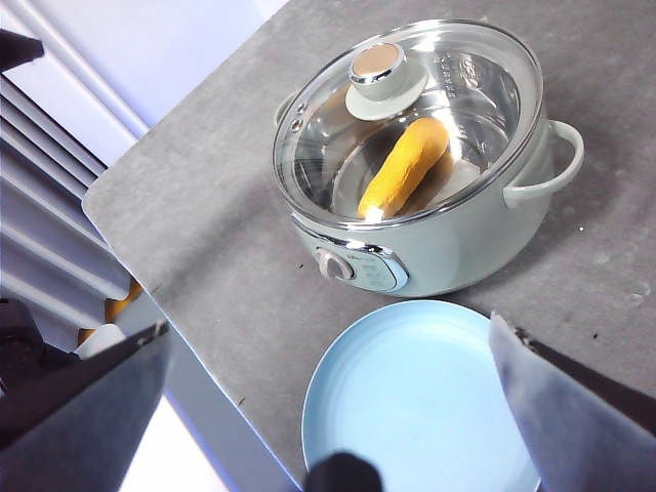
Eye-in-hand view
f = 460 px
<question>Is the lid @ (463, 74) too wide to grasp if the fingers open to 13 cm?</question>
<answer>Yes.</answer>
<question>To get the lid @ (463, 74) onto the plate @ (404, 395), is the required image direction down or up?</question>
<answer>Down.</answer>
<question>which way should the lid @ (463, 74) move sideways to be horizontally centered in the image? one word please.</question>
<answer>Left.</answer>
